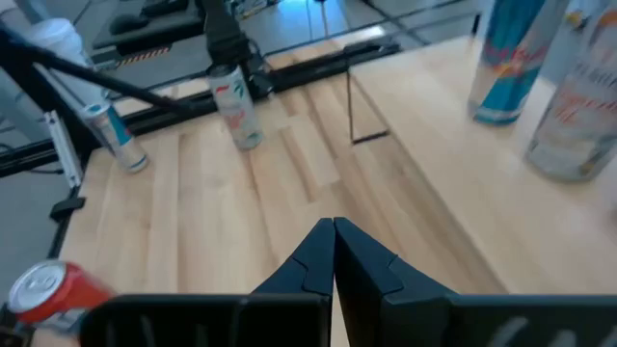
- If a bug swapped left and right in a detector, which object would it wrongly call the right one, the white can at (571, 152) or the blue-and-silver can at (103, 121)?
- the blue-and-silver can
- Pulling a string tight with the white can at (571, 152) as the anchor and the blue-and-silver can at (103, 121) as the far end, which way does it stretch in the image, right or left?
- left
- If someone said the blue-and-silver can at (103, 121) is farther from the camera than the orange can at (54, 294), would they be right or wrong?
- right
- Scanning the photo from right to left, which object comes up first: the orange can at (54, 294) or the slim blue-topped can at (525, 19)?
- the slim blue-topped can
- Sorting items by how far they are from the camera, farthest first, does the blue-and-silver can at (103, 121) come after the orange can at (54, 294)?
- no
